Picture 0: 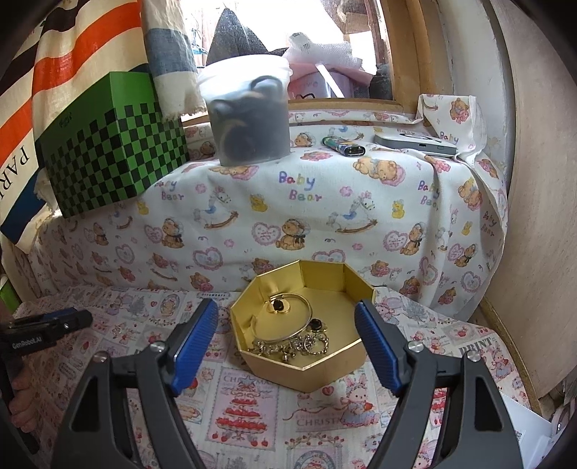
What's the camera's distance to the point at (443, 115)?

19.2 centimetres.

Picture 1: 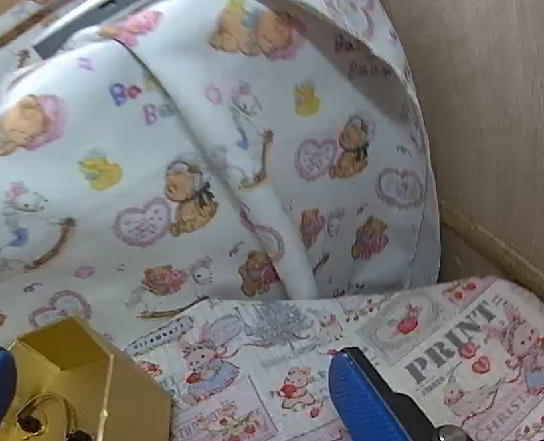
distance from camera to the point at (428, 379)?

15.8 centimetres.

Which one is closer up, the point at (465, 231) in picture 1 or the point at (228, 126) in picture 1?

The point at (228, 126) in picture 1.

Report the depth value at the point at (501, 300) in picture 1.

17.2 centimetres.

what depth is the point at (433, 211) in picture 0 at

18.2 centimetres.

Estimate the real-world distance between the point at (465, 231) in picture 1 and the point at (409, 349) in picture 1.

8.7 centimetres.

